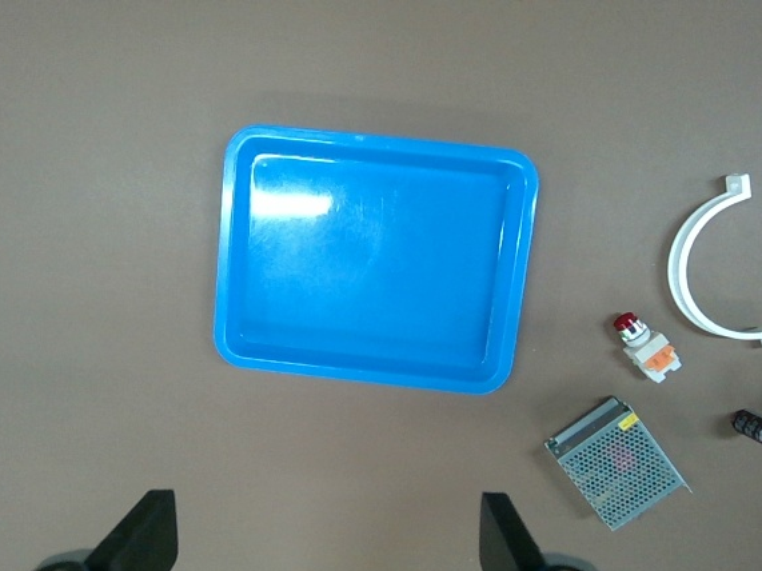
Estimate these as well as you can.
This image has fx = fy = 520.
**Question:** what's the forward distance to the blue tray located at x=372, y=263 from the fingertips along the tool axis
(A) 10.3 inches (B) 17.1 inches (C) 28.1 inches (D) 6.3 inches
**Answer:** (B) 17.1 inches

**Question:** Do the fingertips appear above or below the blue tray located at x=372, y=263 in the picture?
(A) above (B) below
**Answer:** (B) below

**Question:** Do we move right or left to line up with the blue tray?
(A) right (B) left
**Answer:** (A) right

